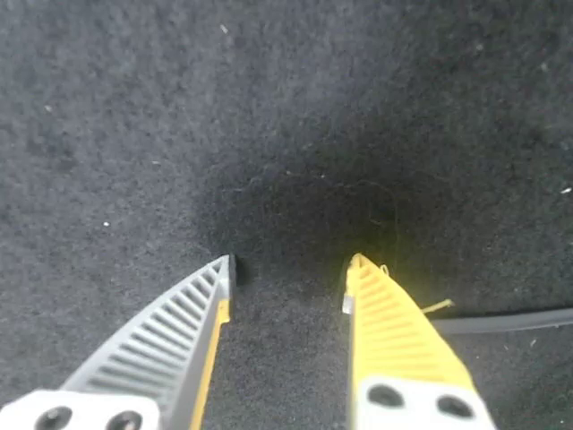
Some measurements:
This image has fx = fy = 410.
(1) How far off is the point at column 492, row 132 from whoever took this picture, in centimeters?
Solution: 13.0 cm
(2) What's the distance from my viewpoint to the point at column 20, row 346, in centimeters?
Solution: 18.0 cm
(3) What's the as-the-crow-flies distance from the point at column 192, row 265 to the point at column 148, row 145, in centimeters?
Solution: 5.0 cm
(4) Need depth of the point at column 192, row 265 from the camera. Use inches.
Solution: 6.2 in
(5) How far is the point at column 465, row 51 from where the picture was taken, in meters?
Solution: 0.119 m
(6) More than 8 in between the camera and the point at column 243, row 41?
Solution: nope
